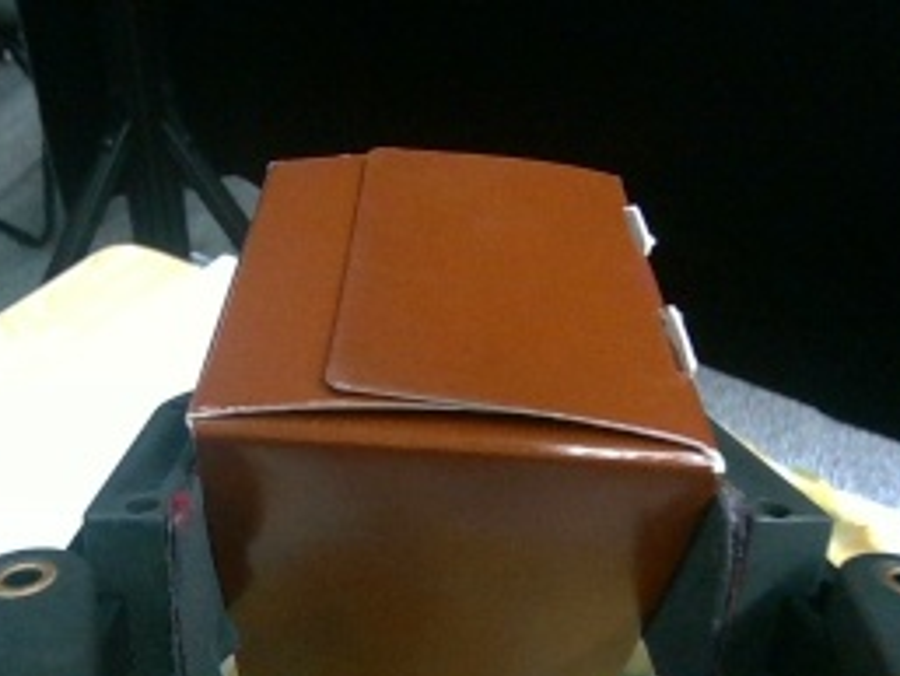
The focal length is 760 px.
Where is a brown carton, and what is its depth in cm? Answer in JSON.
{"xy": [457, 443], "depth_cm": 7.6}
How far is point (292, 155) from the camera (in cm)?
133.9
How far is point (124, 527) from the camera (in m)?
0.074
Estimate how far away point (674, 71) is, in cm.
96.3
